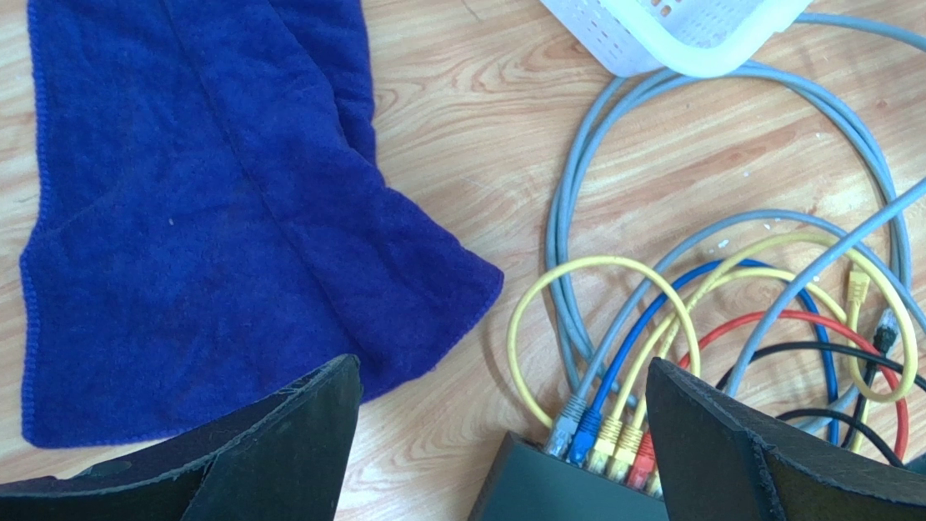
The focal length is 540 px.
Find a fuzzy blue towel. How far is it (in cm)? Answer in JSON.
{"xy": [232, 259], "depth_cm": 31.7}
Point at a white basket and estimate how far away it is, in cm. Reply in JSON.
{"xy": [651, 34], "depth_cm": 26.2}
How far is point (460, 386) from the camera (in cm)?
34.8
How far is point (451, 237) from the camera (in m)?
0.322
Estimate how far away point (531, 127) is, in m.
0.361
